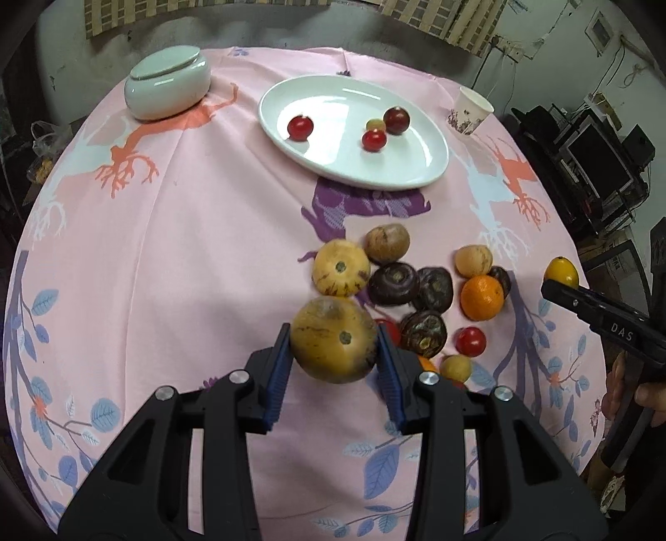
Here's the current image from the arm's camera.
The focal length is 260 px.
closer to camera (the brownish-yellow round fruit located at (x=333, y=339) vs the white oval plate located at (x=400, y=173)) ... the brownish-yellow round fruit
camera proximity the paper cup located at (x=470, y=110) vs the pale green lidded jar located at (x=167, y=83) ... the pale green lidded jar
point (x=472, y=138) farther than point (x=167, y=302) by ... 22.0 cm
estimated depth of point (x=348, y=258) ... 19.6 cm
